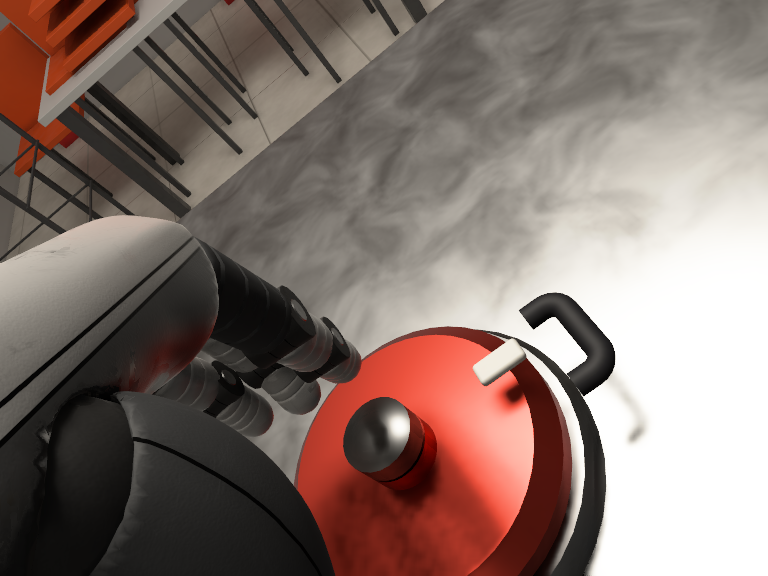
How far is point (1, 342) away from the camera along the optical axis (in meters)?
0.092

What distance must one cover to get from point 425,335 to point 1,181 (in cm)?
418.3

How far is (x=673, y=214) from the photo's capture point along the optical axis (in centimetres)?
34.2

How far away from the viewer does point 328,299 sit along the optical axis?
456 millimetres

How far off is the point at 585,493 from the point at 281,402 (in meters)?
0.139

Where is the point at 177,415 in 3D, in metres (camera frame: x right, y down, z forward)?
(-0.034, 0.021, 0.105)

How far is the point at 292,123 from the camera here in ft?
8.058

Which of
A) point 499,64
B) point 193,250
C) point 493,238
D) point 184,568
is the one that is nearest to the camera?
point 184,568

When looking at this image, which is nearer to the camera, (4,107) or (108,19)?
(108,19)

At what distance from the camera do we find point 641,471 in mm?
282

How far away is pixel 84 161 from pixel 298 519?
12.589 ft

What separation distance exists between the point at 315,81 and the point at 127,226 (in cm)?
253.9

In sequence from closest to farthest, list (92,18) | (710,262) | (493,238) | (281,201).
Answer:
1. (710,262)
2. (493,238)
3. (281,201)
4. (92,18)

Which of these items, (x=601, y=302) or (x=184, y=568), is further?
(x=601, y=302)

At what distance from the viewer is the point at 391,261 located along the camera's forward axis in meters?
0.442

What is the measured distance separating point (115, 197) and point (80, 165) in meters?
0.693

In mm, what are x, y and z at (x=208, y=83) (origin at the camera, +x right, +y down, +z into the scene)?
(-875, -1019, 3138)

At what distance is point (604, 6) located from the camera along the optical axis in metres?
0.466

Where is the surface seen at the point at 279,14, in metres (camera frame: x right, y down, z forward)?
(-0.519, -1.357, 3.124)

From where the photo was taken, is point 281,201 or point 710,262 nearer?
point 710,262

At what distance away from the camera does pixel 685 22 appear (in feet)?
1.358

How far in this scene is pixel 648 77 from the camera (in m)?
0.405

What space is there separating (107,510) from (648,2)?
47.9 centimetres
